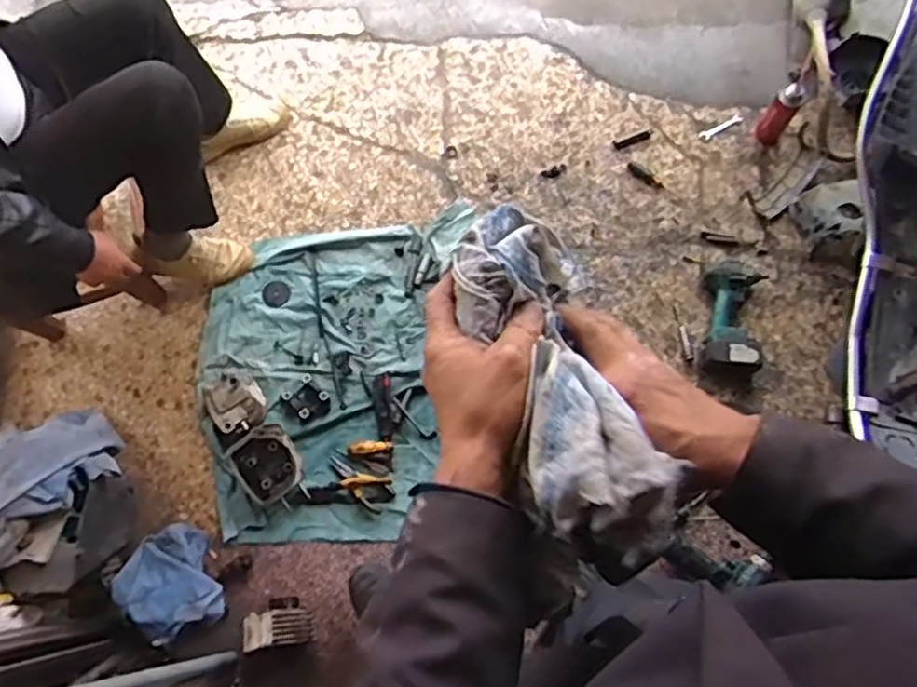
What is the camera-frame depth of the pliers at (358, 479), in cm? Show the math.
Edge pixels: (330, 455), (392, 500)
Real span parallel to the image plane ≈ 15.6 cm
Apparent span = √((392 - 330)² + (500 - 455)²) = 77 px
Focal length ≈ 680 px
Distance = focal length × real span / apparent span = 680 × 15.6 / 77 = 137.8 cm
